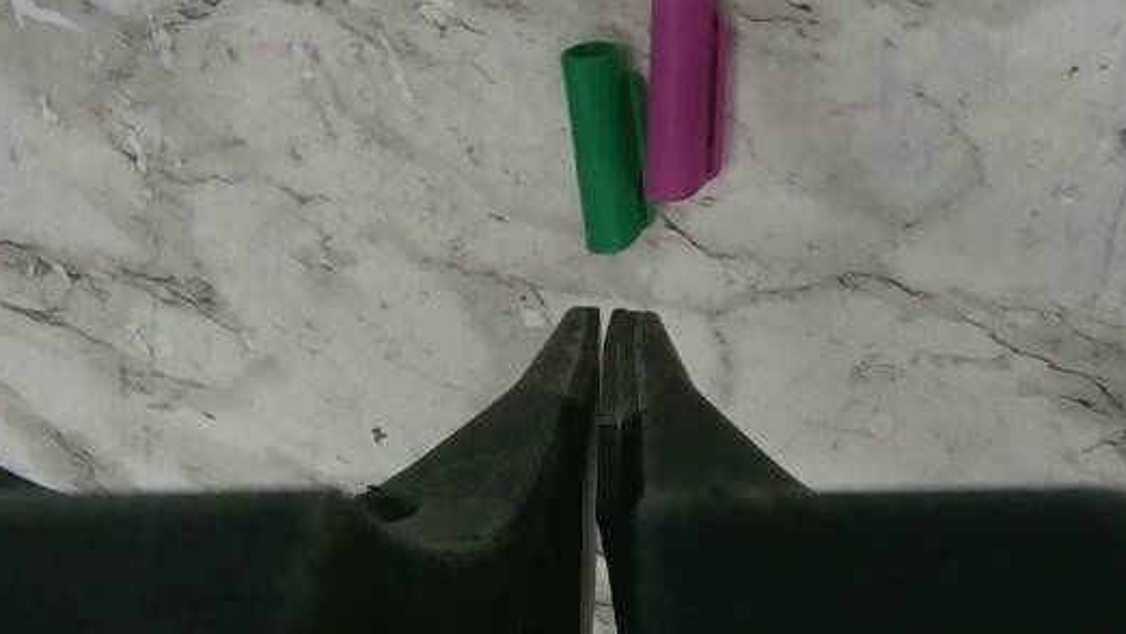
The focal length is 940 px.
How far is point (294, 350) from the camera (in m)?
0.242
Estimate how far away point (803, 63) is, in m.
0.173
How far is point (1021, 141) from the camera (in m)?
0.170
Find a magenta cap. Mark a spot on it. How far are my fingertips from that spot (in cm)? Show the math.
Where the fingertips would meet: pixel (610, 326), depth: about 14.9 cm
Magenta cap: pixel (689, 37), depth: about 16.6 cm
Ahead = object depth - fingertip depth = 16.6 - 14.9 = 1.7 cm
Right of the fingertips: about 1.3 cm
Down from the fingertips: about -4.9 cm
Total distance = sqrt(ahead^2 + right^2 + down^2) = sqrt(1.7^2 + 1.3^2 + (-4.9)^2) = 5.3 cm
